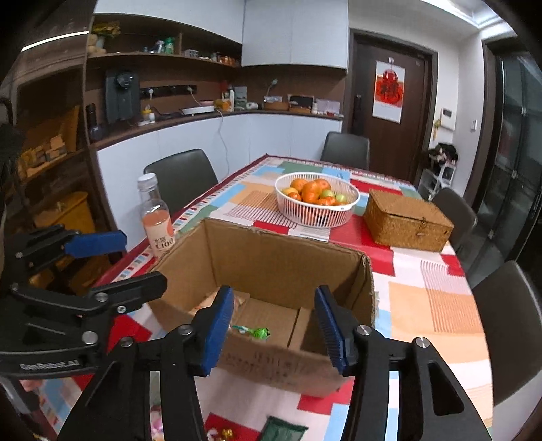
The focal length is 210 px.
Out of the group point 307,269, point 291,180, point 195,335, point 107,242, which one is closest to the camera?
point 195,335

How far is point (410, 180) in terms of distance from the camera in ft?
6.511

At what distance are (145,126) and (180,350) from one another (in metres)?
1.273

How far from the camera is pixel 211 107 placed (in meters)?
1.245

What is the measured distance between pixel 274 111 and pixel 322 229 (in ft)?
5.423

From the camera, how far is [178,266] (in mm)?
244

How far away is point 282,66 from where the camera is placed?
1578 millimetres

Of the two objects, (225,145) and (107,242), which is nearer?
(107,242)

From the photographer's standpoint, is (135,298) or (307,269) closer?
(135,298)

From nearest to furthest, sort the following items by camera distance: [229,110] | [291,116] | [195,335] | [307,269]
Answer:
1. [195,335]
2. [307,269]
3. [229,110]
4. [291,116]

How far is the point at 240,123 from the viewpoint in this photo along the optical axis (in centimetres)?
169.4

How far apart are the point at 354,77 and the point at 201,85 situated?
1.567 meters

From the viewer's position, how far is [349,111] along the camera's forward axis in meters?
1.804

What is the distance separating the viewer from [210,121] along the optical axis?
4.267 ft

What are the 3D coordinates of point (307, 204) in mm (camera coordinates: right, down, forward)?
(80, -70, 497)

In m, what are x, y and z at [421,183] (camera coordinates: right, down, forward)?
(1.599, -0.545, 1.812)

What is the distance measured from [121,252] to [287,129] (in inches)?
66.40

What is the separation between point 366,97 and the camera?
1718 millimetres

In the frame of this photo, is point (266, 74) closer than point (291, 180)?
No

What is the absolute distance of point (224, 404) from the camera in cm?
20.0

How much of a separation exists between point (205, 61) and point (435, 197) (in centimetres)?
190.4

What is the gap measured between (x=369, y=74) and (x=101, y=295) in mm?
2511

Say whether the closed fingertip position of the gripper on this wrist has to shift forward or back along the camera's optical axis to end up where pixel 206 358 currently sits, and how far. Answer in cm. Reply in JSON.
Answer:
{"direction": "back", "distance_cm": 6.3}

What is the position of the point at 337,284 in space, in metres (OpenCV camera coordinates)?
(0.087, 0.070, 0.273)

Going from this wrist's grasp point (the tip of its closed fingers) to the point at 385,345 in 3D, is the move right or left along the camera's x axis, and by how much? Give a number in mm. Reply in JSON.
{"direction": "right", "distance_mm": 42}

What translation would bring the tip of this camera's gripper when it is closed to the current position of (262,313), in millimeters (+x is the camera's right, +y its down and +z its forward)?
(-20, 94, 192)

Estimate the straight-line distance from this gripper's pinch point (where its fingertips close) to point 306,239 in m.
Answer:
0.135
